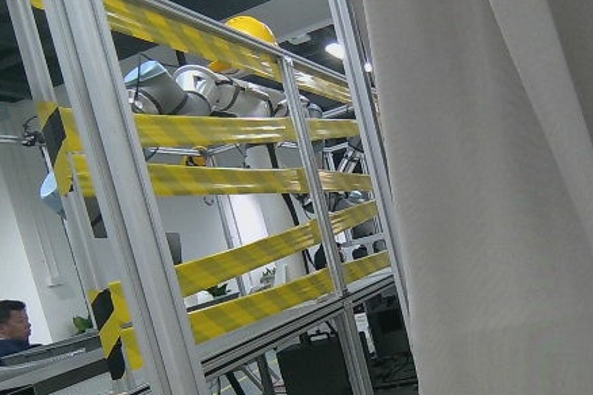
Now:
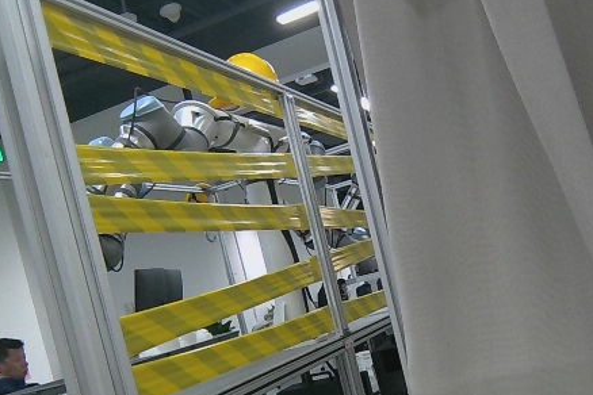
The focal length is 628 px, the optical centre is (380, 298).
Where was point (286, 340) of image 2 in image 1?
[288, 300]
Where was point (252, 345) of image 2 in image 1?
[257, 305]
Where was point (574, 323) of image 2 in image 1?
[563, 280]
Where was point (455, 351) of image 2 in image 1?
[454, 305]
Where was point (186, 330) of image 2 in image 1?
[193, 291]
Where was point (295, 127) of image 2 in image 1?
[294, 91]
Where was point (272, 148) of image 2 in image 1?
[272, 111]
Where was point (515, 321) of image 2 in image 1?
[509, 278]
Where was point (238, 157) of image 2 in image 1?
[241, 121]
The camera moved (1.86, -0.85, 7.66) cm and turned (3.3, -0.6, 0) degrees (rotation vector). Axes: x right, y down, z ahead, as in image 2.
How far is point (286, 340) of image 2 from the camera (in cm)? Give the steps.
Match in image 1: (288, 300)
Lens distortion: small
With the camera's turn undone = (288, 300) rotated by (-3.3, 0.6, 0) degrees = (295, 336)
Disparity in x = 295 − 286 = 9 px, too small to triangulate
Estimated depth ≈ 194.9 cm
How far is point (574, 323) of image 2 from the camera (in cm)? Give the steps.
Match in image 1: (563, 280)
Lens distortion: small
With the camera's turn undone = (563, 280) rotated by (-3.3, 0.6, 0) degrees = (570, 316)
Disparity in y = 316 − 323 = -7 px, too small to triangulate
Estimated depth ≈ 87.0 cm
